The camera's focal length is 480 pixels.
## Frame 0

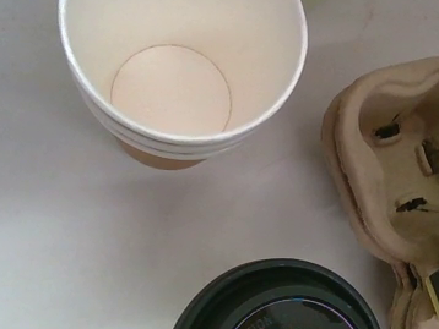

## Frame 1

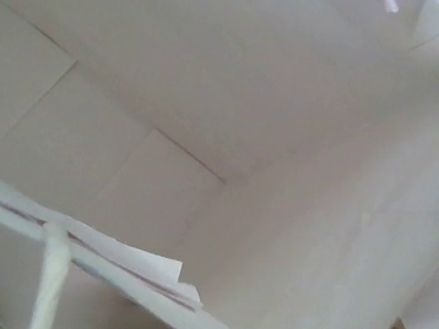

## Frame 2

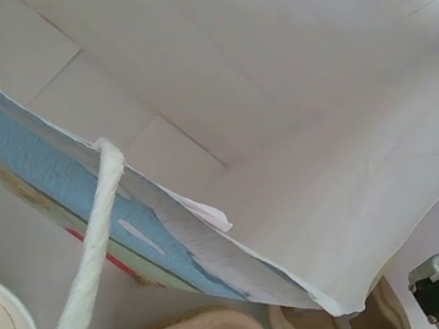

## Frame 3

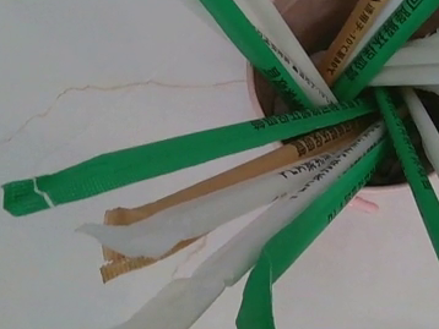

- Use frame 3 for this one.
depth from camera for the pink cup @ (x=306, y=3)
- 8.0 inches
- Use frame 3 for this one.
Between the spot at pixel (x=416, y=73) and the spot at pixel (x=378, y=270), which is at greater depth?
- The spot at pixel (x=378, y=270)
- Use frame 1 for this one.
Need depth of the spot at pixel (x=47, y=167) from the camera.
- 13.4 inches
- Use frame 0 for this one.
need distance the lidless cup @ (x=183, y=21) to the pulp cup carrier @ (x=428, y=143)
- 6.4 inches
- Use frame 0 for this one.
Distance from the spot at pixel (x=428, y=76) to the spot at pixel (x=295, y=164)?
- 3.7 inches
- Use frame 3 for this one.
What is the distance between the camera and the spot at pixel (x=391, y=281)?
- 10.7 inches
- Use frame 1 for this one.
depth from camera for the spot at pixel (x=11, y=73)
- 13.6 inches
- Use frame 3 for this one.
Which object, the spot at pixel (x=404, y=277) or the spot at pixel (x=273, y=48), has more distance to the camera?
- The spot at pixel (x=404, y=277)
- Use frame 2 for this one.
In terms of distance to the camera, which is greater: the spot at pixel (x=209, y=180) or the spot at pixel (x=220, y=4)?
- The spot at pixel (x=209, y=180)
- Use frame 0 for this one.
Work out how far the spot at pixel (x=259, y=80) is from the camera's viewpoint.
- 8.8 inches
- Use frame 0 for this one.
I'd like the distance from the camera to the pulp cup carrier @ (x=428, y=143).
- 11.2 inches
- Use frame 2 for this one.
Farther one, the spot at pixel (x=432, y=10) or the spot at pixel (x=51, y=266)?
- The spot at pixel (x=51, y=266)
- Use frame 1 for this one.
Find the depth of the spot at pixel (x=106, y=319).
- 13.1 inches
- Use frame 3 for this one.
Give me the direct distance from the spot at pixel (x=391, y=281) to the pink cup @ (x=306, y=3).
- 6.6 inches
